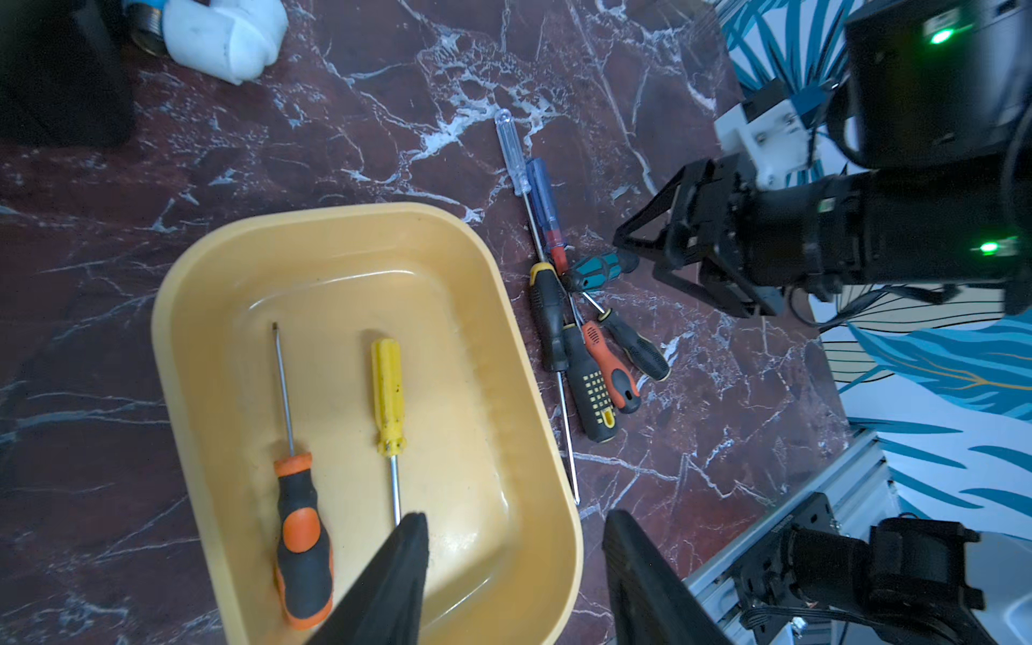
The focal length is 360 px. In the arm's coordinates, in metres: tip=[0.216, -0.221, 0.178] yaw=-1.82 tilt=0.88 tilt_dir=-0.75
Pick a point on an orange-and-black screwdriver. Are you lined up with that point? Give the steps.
Orange-and-black screwdriver: pixel (302, 549)
Spot straight below the gripper: (389, 470)
Offset right in the image ≈ -0.044 m
Offset up in the image ≈ -0.032 m
Image right, in the arm's axes = (cos(yaw), sin(yaw)) = (cos(-1.82), sin(-1.82)) = (-0.247, -0.969)
Image up, in the arm's axes = (-sin(yaw), cos(yaw)) = (0.969, -0.247)
Move = offset right × image right + offset up × image up = -0.044 × (-0.247, -0.969) + (-0.032) × (0.969, -0.247) = (-0.020, 0.051) m
New position = tip + move = (0.216, -0.221) + (-0.020, 0.051) = (0.196, -0.170) m
Length of the move = √((-0.020)² + 0.051²) = 0.055 m
Lined up (within 0.02 m)? 0.055 ≥ 0.02, so no
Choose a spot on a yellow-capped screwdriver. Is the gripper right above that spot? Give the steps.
Yellow-capped screwdriver: pixel (388, 399)
Spot straight below the gripper: (389, 470)
Offset right in the image ≈ -0.007 m
Offset up in the image ≈ 0.040 m
Image right, in the arm's axes = (cos(yaw), sin(yaw)) = (cos(-1.82), sin(-1.82)) = (-0.247, -0.969)
Image up, in the arm's axes = (-sin(yaw), cos(yaw)) = (0.969, -0.247)
Move = offset right × image right + offset up × image up = -0.007 × (-0.247, -0.969) + 0.040 × (0.969, -0.247) = (0.040, -0.003) m
New position = tip + move = (0.216, -0.221) + (0.040, -0.003) = (0.256, -0.224) m
Length of the move = √(0.040² + (-0.003)²) = 0.040 m
Lined up (within 0.02 m)? 0.040 ≥ 0.02, so no
